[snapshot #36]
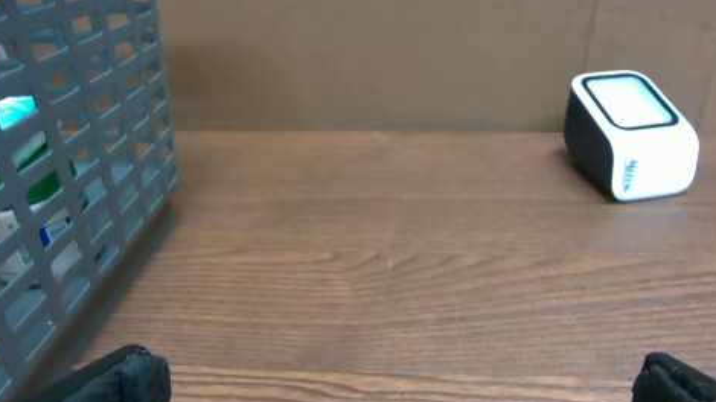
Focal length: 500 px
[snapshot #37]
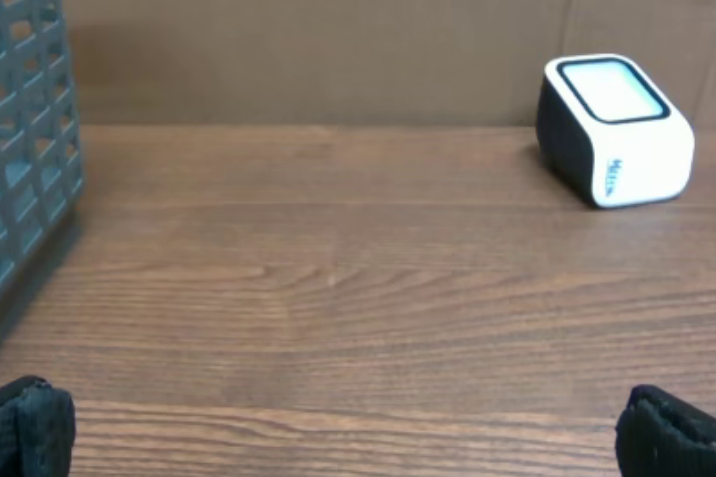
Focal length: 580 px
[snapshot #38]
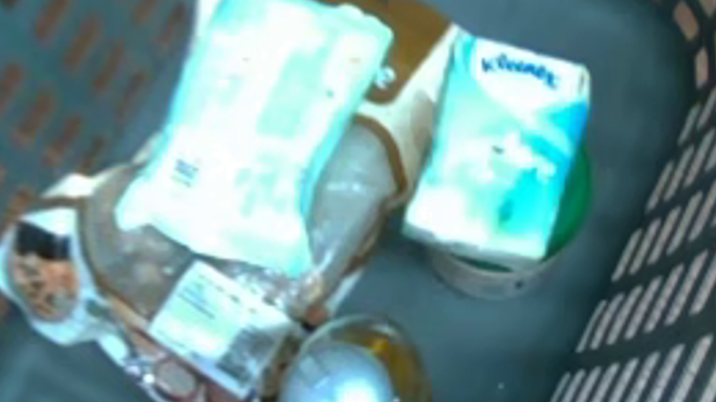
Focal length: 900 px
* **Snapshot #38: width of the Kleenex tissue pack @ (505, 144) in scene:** 5 centimeters
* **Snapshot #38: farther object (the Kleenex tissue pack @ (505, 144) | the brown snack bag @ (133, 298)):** the brown snack bag
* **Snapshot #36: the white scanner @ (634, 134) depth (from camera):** 45 centimeters
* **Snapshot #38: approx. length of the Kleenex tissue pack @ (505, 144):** 8 centimeters
